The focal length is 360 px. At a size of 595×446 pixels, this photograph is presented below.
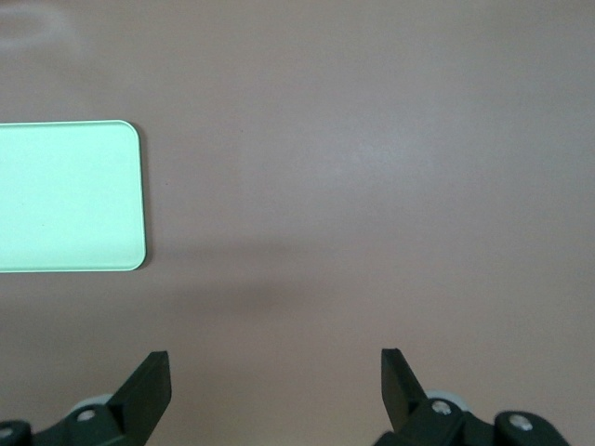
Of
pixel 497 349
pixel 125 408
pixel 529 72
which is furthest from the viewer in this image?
pixel 497 349

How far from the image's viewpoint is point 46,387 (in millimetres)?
675

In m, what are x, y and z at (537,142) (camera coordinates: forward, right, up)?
(0.602, 0.402, 0.139)

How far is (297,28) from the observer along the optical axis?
0.601 metres

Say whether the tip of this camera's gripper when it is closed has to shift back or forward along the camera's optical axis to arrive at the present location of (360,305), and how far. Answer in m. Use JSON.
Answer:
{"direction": "forward", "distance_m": 0.475}

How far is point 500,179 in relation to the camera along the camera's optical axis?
0.610 m

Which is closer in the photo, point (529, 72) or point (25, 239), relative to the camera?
point (529, 72)

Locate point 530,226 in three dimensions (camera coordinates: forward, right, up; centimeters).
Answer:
(61.5, 39.7, -0.3)

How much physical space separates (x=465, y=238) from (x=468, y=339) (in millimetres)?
182

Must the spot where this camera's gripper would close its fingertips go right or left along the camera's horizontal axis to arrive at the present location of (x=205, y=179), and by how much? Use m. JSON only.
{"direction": "left", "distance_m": 0.153}

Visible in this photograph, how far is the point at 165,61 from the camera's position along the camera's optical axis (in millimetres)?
615

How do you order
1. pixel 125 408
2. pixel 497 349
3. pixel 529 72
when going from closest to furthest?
1. pixel 125 408
2. pixel 529 72
3. pixel 497 349

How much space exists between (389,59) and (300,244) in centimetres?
34.7

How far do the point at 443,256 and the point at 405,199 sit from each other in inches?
4.78

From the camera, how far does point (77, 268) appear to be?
65.0cm

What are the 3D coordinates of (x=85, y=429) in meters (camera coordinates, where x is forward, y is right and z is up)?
(0.097, -0.058, -0.056)

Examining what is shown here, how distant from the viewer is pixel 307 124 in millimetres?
615

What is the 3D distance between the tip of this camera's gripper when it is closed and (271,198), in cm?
47.8

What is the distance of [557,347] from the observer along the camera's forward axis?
63.1 cm

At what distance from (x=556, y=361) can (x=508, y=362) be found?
0.084 meters

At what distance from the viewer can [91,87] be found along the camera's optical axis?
623mm

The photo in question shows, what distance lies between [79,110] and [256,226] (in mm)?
372

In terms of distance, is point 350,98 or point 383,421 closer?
point 350,98

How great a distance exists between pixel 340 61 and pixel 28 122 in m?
0.559

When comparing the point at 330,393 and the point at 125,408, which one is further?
the point at 330,393

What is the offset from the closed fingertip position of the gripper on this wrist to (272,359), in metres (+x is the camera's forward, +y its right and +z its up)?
(0.490, -0.038, -0.185)

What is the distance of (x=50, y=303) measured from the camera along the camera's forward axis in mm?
660
